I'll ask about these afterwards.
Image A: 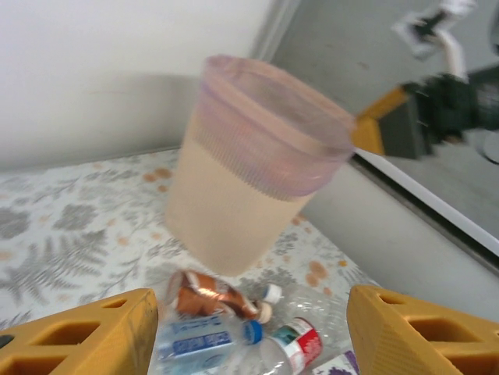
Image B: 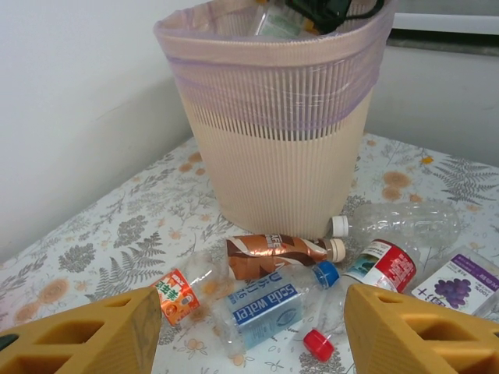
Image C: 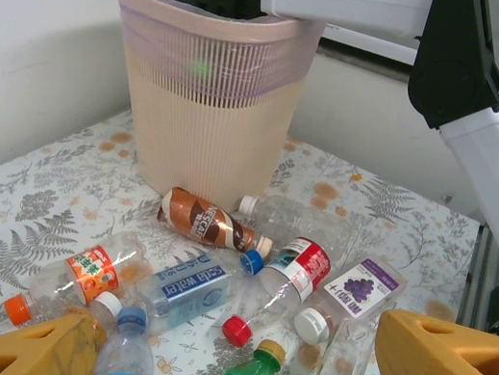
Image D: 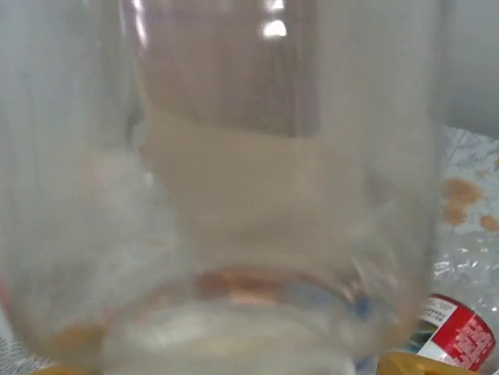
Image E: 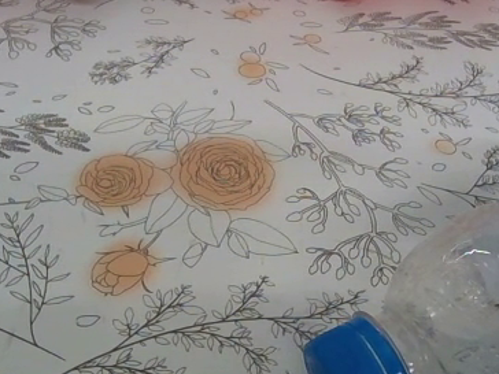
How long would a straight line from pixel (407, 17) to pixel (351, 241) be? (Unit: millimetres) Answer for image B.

Around 462 millimetres.

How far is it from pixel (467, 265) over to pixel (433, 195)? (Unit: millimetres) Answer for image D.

Best guess: 98 millimetres.

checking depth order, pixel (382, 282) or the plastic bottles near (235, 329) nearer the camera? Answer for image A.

The nearer one is the plastic bottles near (235, 329).

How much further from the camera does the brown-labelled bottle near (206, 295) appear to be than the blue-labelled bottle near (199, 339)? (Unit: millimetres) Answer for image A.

It's 57 millimetres deeper.

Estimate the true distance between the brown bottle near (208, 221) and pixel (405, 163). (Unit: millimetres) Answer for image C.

Around 545 millimetres, point to point.

